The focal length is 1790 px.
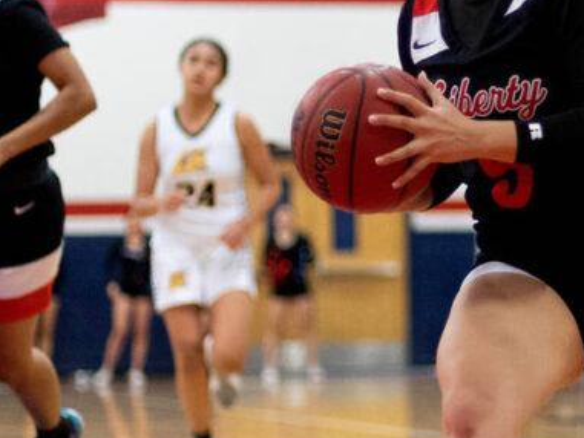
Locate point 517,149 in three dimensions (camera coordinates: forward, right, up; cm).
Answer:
(289, 36, 11)

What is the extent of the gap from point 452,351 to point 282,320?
550 inches

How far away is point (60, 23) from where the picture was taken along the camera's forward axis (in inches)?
682

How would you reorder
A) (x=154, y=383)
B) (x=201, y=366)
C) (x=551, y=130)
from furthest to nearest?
(x=154, y=383) > (x=201, y=366) > (x=551, y=130)

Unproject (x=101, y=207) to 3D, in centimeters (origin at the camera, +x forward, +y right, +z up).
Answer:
(1747, -185, 11)

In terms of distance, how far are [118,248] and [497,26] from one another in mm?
13552

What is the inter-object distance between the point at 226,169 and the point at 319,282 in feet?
34.7

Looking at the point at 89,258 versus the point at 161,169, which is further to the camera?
the point at 89,258

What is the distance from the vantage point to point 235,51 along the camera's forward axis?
17.8 metres

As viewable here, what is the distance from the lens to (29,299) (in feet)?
16.9

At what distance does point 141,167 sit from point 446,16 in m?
4.39

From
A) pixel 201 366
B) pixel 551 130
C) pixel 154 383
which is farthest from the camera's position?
pixel 154 383

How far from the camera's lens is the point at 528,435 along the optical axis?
9.81 m

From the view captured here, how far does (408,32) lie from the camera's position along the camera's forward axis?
3.32 m

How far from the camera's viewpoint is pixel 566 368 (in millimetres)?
3000

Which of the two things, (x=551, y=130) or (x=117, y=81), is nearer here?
(x=551, y=130)

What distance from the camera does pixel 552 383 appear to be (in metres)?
2.95

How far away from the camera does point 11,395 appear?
47.6ft

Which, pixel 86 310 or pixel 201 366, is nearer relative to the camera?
pixel 201 366

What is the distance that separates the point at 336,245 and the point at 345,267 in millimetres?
237

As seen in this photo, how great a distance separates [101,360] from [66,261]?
103cm

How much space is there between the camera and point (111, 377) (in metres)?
16.8

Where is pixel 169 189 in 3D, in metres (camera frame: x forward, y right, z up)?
(7.67, -0.53, 0.13)
